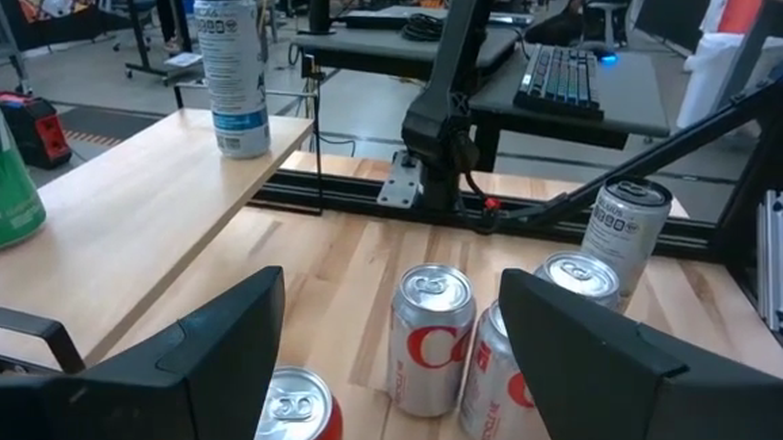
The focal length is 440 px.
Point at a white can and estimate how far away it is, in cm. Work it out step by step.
Pixel: (224, 10)
Edges: (206, 79), (263, 71)
Span in the image = sqrt((263 - 206)^2 + (79 - 71)^2) = 58 px
Real span ≈ 5.6 cm
Distance from the camera = focal length * real span / span in the image = 440 * 5.6 / 58 = 42.5 cm
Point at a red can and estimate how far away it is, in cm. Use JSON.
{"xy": [302, 417], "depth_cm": 24.1}
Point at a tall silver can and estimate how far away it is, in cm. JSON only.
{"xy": [634, 201], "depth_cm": 37.6}
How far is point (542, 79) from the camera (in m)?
0.888
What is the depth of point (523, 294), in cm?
9.3
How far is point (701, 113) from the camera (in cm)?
283.8
